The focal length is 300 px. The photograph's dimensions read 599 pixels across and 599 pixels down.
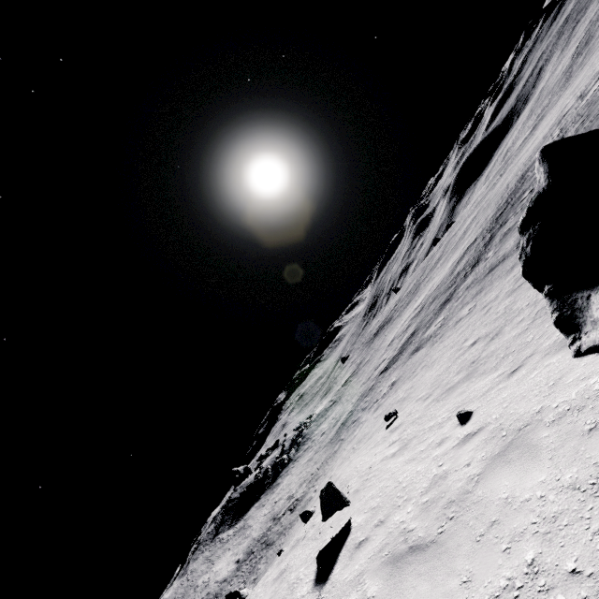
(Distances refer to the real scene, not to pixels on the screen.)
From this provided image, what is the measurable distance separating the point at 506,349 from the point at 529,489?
17.8 feet

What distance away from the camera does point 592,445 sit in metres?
2.69

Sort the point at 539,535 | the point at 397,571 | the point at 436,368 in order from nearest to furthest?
1. the point at 539,535
2. the point at 397,571
3. the point at 436,368

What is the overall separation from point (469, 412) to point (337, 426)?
22584 mm

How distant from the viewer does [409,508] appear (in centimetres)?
440

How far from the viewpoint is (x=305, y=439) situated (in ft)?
122

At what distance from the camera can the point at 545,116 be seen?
2711 centimetres

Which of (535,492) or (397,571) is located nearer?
(535,492)

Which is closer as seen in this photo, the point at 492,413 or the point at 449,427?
the point at 492,413

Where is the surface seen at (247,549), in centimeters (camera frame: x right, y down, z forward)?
(-416, 2004, 2397)

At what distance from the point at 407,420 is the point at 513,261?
8.52 metres

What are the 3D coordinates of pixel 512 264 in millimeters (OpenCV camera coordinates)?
(8914, -1469, 12539)

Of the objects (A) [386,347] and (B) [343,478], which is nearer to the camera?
(B) [343,478]

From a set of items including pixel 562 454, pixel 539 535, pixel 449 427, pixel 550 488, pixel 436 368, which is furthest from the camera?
pixel 436 368

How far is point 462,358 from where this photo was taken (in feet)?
31.6

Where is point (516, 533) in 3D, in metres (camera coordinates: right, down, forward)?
(1.89, 2.04, 2.61)

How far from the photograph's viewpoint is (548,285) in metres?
5.35

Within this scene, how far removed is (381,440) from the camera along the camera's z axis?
9.62 metres

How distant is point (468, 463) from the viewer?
4.09m

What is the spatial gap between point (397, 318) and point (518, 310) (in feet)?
90.4

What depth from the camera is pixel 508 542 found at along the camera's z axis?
2.60 m

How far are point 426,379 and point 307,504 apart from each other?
11.7 meters

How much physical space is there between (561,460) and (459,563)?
1.38 meters
